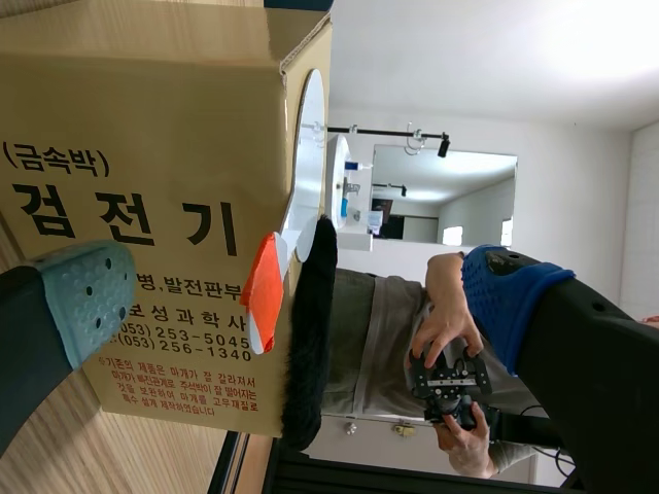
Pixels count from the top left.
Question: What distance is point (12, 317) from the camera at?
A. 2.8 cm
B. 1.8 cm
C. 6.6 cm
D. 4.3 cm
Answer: C

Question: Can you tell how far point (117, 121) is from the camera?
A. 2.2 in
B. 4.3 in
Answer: B

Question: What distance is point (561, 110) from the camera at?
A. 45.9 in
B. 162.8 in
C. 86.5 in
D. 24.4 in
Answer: C

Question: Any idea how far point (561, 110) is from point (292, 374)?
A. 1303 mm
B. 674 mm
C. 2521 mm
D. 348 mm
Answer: C

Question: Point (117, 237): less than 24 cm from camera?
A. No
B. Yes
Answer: B

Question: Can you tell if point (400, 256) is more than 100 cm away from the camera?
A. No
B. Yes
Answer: B

